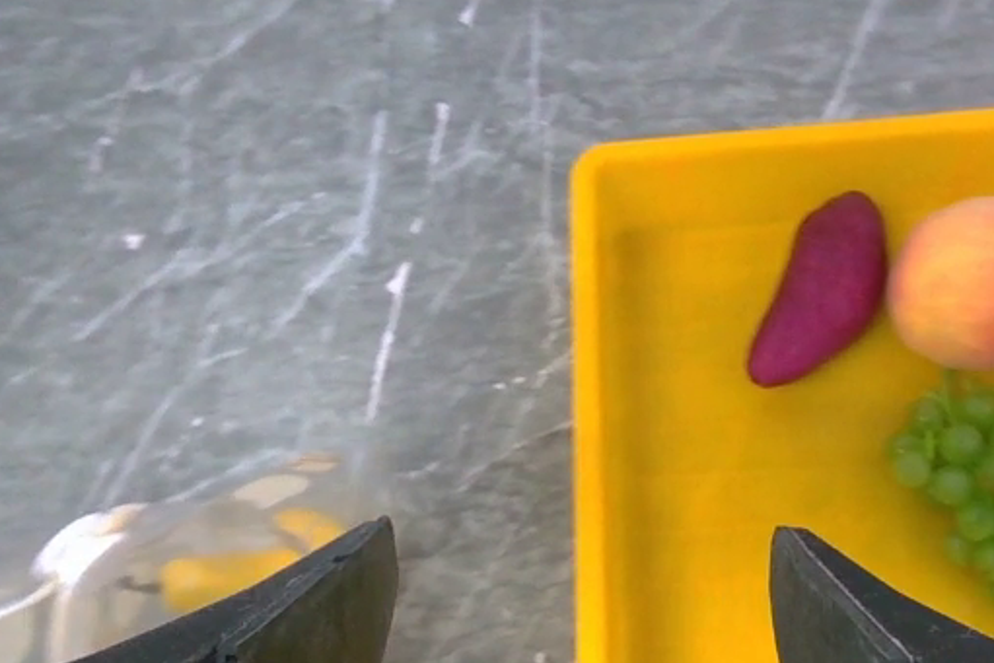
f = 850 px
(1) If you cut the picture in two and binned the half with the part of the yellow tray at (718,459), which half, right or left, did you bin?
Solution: right
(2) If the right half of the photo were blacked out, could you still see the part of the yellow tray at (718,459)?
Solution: no
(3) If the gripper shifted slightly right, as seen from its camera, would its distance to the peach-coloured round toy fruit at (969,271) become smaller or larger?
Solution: smaller
